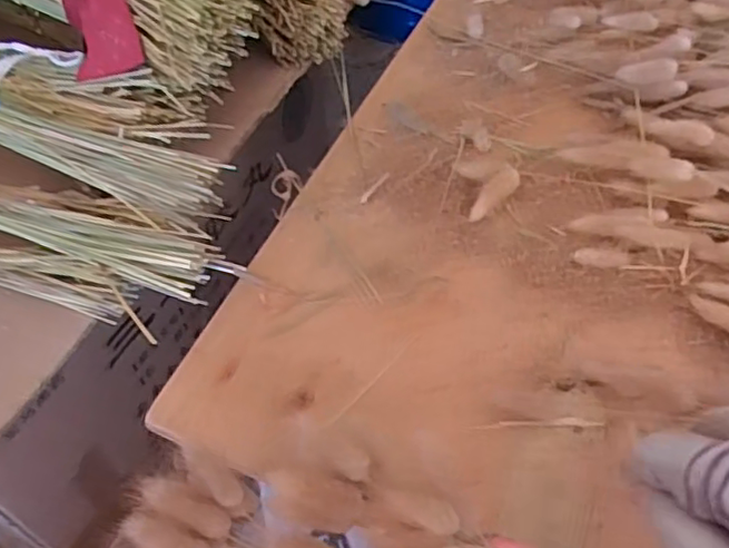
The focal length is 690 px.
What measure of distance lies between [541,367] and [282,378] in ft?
0.513

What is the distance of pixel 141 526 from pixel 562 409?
239mm

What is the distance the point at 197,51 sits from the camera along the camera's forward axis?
0.454 metres

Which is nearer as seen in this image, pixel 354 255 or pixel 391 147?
pixel 354 255

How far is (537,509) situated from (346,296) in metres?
0.177

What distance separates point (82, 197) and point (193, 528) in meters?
0.261

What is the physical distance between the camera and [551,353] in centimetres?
42.8

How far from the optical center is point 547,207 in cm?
50.4

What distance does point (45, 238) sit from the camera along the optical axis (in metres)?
0.417

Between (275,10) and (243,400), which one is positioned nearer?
(243,400)

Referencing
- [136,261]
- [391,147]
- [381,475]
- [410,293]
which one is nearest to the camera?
[381,475]

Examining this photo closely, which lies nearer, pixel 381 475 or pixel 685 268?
pixel 381 475

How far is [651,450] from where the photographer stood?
0.874ft

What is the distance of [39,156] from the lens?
17.13 inches

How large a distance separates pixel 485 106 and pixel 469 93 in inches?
0.97

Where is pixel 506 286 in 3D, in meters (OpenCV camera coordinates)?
(0.093, 0.009, 0.462)

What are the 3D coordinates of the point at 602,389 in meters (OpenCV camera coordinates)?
(0.138, 0.067, 0.413)

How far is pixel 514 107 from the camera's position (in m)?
0.593

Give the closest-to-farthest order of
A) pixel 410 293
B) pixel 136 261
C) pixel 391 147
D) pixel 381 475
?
pixel 381 475 < pixel 136 261 < pixel 410 293 < pixel 391 147

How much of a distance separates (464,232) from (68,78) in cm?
30.1

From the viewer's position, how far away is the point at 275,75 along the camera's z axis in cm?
62.4

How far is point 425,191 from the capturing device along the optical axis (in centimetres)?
51.1

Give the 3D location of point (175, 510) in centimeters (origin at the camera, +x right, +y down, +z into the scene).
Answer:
(-8.0, 10.0, 28.3)
